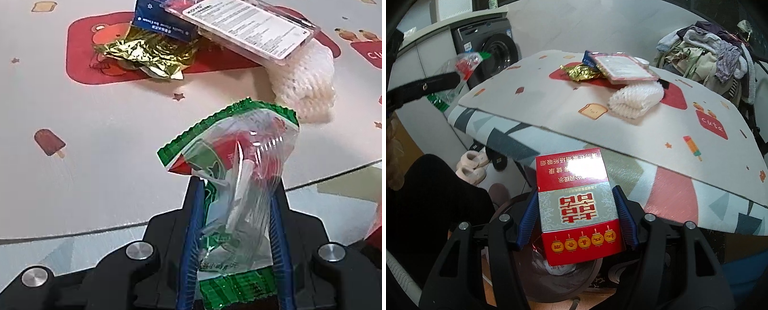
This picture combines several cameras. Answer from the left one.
Question: Which object lies further away from the lens, point [10, 174] or the table near [10, 117]?
A. point [10, 174]
B. the table near [10, 117]
Answer: B. the table near [10, 117]

Question: Is point [114, 144] more in the foreground than point [372, 113]?
A. Yes
B. No
Answer: A. Yes

Question: Camera-to-point [220, 252] range?
A. 11.7 cm
B. 7.0 cm
Answer: A. 11.7 cm

Question: Which is farther away in this picture, point [43, 152] or point [37, 80]?
A. point [37, 80]
B. point [43, 152]
Answer: A. point [37, 80]

Question: Has point [104, 172] got more than 20 cm of space between it and the camera?
A. Yes
B. No
Answer: A. Yes

Question: What is the direct line distance between the table near [10, 117] and point [220, 252]?
A. 29.4 cm
B. 54.6 cm
Answer: A. 29.4 cm

Question: For the log: distance between point [43, 152] and point [37, 80]?
A. 51.2 cm
B. 24.4 cm
C. 11.7 cm
D. 5.6 cm
Answer: C. 11.7 cm

